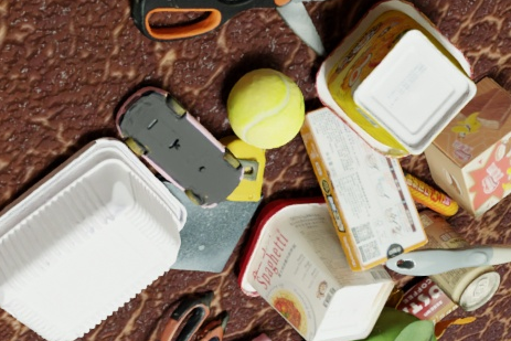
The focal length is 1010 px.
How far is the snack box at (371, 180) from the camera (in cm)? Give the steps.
Edge pixels: (324, 107), (382, 263)
Actual size ≈ 15.4 cm
Size in pixels = √((382 - 324)² + (263 - 107)²) = 166 px
Depth = focal length × actual size / size in pixels = 1010 × 15.4 / 166 = 93.7 cm
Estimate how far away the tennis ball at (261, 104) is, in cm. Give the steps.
Edge pixels: (266, 68), (266, 150)
Actual size ≈ 6.9 cm
Size in pixels = 150 - 68 = 82 px
Depth = focal length × actual size / size in pixels = 1010 × 6.9 / 82 = 85.0 cm
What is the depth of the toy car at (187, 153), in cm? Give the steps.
Edge pixels: (126, 99), (233, 192)
Actual size ≈ 11.7 cm
Size in pixels = √((233 - 126)² + (192 - 99)²) = 142 px
Depth = focal length × actual size / size in pixels = 1010 × 11.7 / 142 = 83.2 cm
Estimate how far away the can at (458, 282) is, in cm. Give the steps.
Edge pixels: (420, 212), (498, 290)
Actual size ≈ 12.2 cm
Size in pixels = √((498 - 420)² + (290 - 212)²) = 110 px
Depth = focal length × actual size / size in pixels = 1010 × 12.2 / 110 = 112.0 cm
